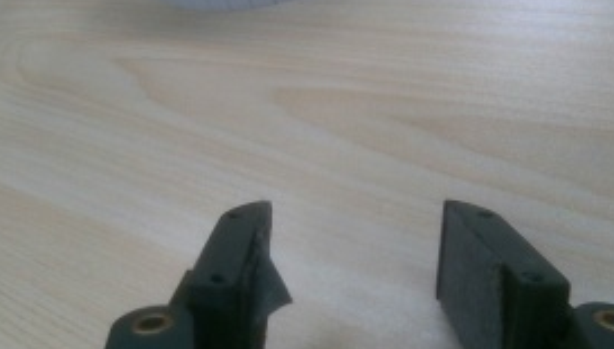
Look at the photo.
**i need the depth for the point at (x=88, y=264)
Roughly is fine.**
approx. 15 cm

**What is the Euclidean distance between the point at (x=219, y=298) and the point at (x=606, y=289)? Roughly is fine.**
approx. 8 cm

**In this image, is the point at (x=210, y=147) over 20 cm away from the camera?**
no

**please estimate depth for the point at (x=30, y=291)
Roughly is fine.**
approx. 15 cm

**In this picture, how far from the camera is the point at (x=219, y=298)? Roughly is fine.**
approx. 7 cm

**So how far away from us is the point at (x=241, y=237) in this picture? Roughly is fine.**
approx. 8 cm

